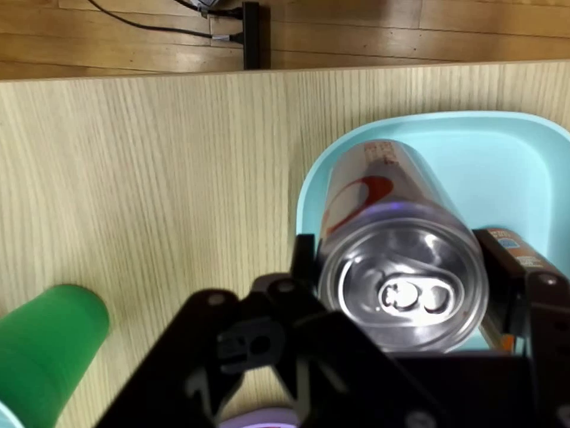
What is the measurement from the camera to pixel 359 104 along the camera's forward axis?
0.27 m

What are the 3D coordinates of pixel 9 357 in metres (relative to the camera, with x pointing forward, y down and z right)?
(0.247, 0.078, -0.150)

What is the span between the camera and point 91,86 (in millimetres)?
286

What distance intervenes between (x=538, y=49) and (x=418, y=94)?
845 mm

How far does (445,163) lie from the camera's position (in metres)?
0.28

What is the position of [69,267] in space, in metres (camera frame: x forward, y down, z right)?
(0.333, 0.040, -0.159)

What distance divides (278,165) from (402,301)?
0.560 feet

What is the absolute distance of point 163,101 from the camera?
28.5 cm

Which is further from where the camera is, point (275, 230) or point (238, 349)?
point (275, 230)

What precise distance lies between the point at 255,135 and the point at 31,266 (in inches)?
7.77

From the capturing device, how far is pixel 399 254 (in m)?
0.14

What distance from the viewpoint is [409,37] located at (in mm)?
927

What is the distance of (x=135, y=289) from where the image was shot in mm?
334

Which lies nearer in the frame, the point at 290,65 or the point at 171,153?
the point at 171,153

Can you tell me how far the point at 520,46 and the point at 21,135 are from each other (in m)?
0.97

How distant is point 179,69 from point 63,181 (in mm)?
750

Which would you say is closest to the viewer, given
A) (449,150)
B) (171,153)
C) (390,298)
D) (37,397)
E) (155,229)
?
(390,298)

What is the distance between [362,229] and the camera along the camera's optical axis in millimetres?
136

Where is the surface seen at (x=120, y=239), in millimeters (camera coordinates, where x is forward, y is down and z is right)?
(321, 19, -118)

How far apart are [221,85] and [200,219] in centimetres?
9.4

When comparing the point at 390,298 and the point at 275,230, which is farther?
the point at 275,230

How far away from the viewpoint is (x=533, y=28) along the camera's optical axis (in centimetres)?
89.8

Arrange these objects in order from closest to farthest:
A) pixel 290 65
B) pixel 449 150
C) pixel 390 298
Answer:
1. pixel 390 298
2. pixel 449 150
3. pixel 290 65
